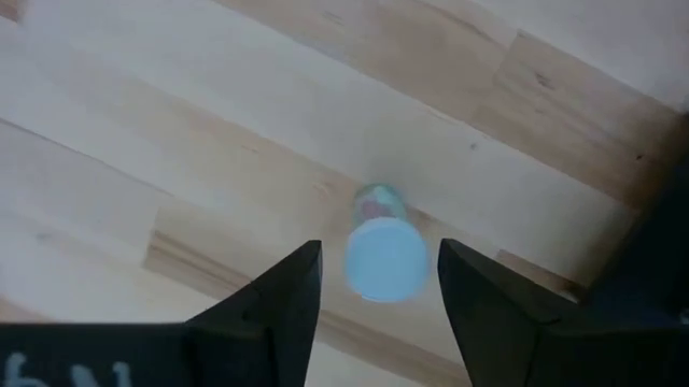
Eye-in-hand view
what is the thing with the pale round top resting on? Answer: it's resting on a light wooden surface made of planks.
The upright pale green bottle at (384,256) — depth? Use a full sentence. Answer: The camera depth at the upright pale green bottle at (384,256) is 4.1 in.
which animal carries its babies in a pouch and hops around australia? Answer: a kangaroo
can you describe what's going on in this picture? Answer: a camera looks down at a pale wooden surface with a small object that has a round, whitish-blue top and a greenish body with a bit of pink. two black gripper fingers come in from the bottom, one on each side of it. there's also something dark along the right edge.
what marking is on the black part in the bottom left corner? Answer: white lettering, partly cut off
